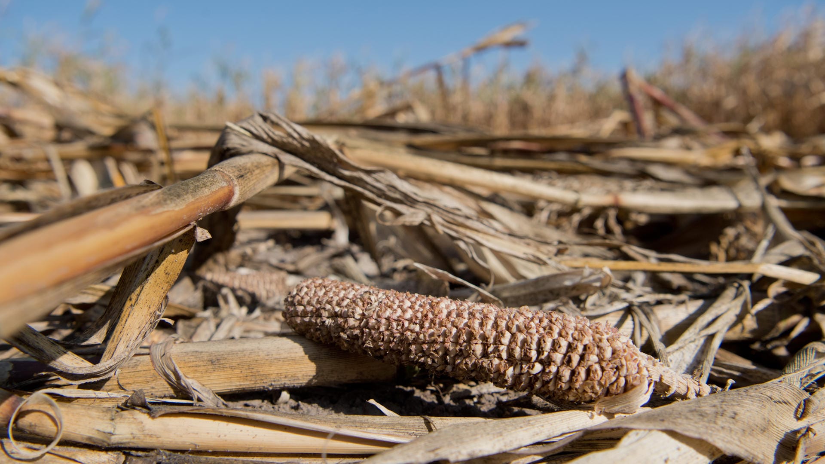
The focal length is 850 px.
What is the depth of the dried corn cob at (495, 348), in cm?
35.0
